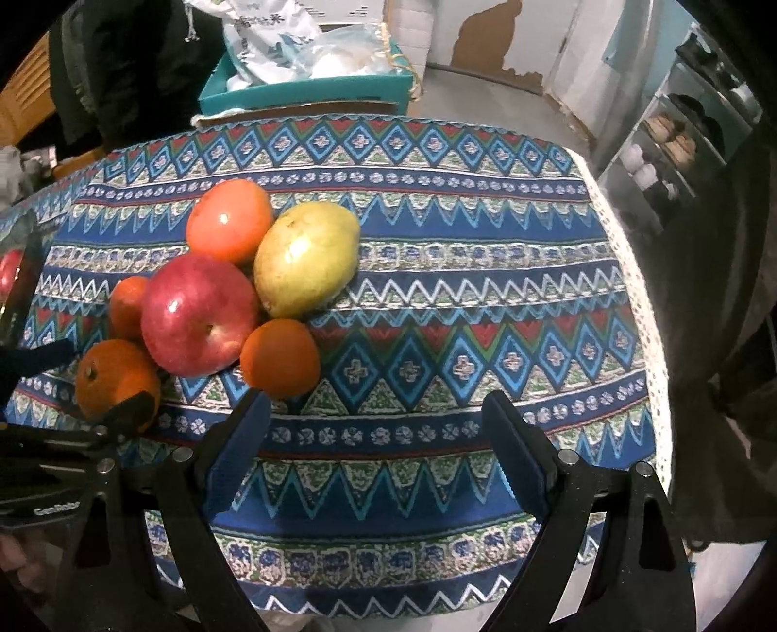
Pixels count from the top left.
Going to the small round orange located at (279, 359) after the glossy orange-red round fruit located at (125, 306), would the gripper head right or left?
right
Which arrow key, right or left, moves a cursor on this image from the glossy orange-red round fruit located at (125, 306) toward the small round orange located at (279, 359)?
right
